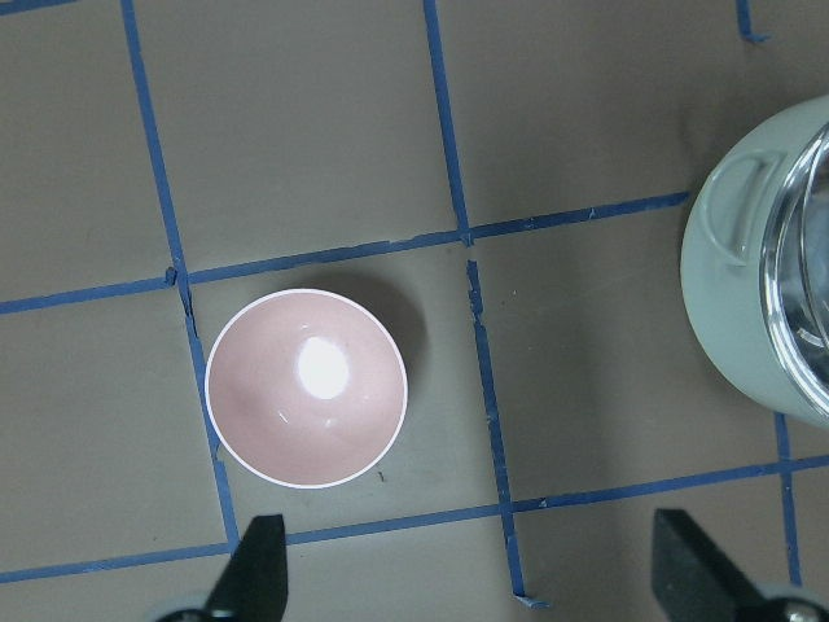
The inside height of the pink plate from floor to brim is 5.1 centimetres.
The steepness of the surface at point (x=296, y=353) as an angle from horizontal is 6°.
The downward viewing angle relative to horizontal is 84°.
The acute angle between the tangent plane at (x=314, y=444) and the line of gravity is 38°.
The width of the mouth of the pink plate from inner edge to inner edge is 14.5 centimetres.
